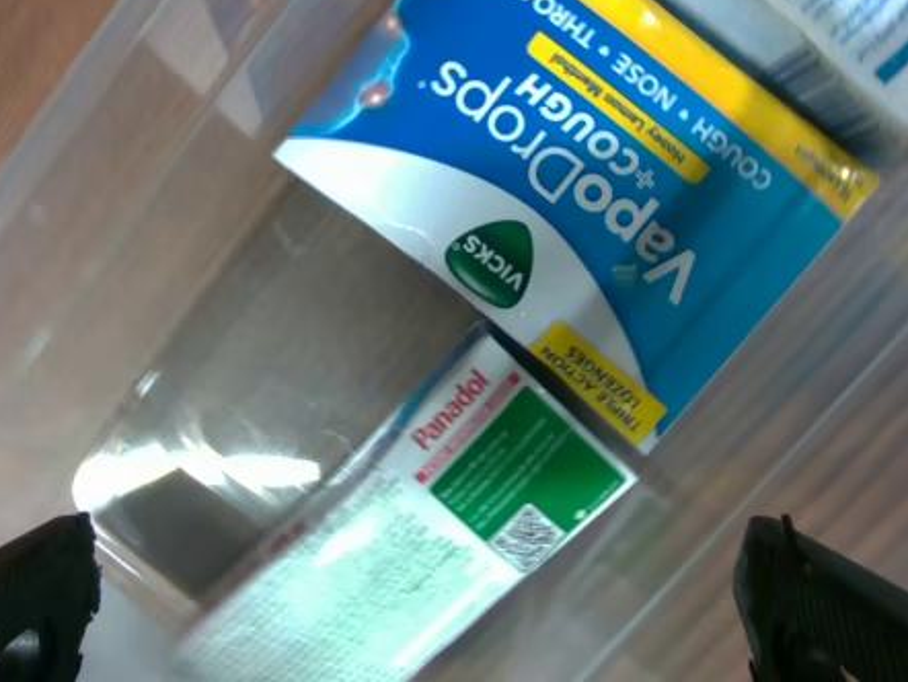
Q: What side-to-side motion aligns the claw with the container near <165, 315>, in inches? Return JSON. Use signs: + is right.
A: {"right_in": -3}
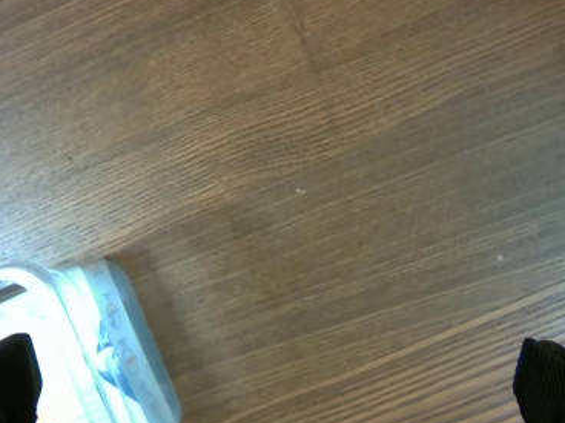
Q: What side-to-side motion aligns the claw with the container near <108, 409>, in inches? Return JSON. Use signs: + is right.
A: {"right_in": -4}
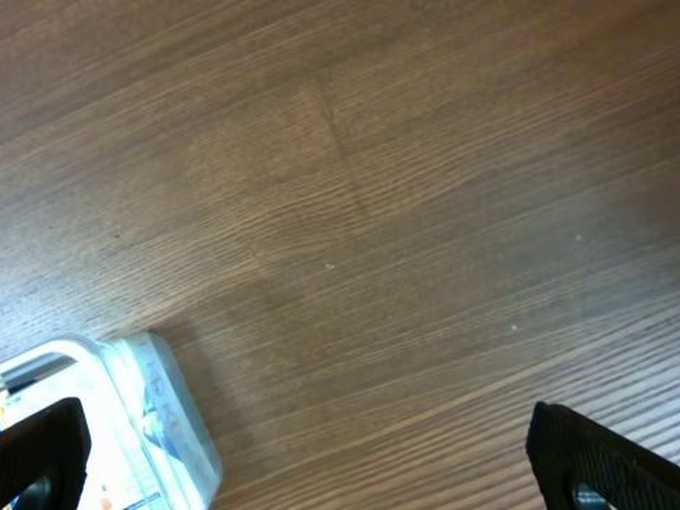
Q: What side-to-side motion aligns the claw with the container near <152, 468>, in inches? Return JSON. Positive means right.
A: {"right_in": -4}
